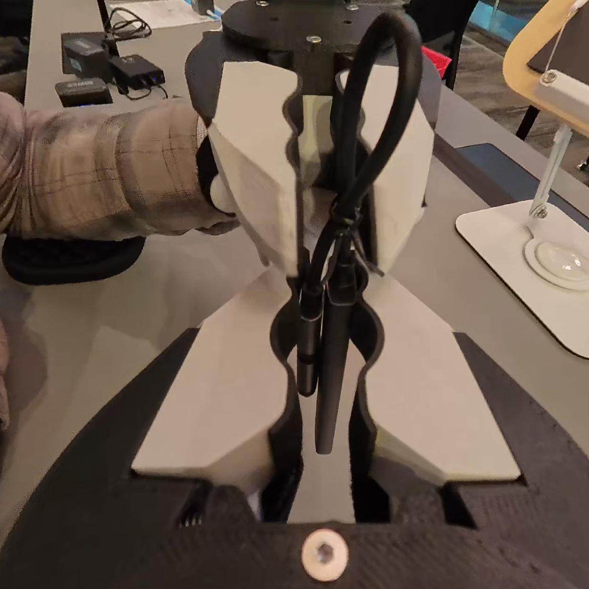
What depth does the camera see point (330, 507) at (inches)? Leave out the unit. 10.3
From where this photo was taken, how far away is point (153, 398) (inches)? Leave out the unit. 3.1
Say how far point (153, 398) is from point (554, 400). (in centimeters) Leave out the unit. 35.7
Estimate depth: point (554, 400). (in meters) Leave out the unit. 0.314
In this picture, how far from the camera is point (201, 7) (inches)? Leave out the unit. 43.4
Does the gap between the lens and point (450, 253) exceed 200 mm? yes
